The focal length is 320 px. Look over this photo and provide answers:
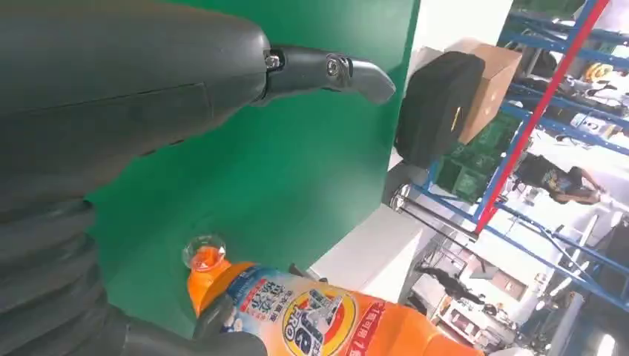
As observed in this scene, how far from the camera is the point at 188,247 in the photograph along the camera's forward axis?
1.595ft

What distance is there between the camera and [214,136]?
0.431m

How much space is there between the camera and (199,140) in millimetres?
416

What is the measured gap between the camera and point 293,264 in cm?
76.2

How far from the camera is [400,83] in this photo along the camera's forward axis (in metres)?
0.758

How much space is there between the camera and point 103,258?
38.6 cm
